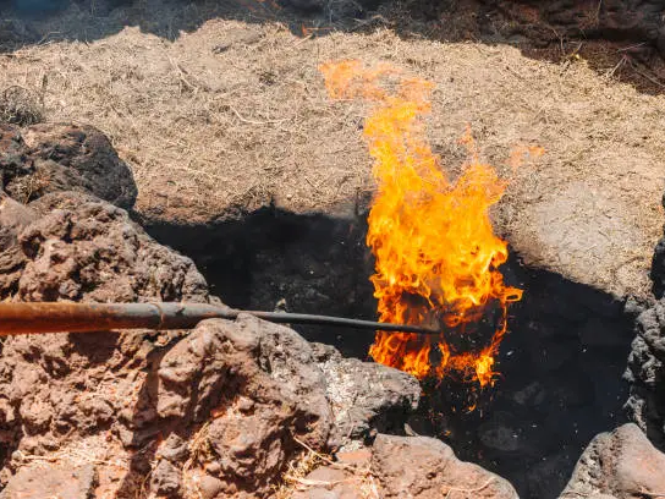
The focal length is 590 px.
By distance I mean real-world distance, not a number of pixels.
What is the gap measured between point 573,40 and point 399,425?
640 cm

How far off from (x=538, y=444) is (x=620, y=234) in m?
2.80

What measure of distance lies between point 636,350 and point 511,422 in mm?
2892

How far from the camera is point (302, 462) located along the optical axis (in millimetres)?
2997

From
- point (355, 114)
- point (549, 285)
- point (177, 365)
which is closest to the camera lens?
point (177, 365)

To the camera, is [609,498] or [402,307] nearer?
[609,498]

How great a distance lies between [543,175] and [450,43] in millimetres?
2947

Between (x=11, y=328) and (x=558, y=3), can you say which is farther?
(x=558, y=3)

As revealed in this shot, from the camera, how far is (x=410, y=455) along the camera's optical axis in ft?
9.75

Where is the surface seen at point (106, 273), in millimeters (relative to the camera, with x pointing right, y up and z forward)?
(-1267, -134, 3281)

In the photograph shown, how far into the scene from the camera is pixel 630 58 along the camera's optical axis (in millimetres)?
7934

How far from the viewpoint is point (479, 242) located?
5.87 meters

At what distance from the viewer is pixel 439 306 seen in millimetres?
6091

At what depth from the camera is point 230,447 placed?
2.78m

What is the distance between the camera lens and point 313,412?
308 centimetres

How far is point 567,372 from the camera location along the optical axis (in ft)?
22.6

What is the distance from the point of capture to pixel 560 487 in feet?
22.6

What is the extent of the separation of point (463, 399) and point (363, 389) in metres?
3.43

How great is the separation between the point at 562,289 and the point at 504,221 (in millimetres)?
859

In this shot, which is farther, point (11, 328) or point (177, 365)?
point (177, 365)

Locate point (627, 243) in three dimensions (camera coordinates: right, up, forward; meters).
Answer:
(2.83, 0.05, 5.75)

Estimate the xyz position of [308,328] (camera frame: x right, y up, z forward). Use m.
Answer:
(-0.27, -0.90, 6.72)

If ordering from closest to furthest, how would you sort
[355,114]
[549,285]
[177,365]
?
[177,365] < [549,285] < [355,114]
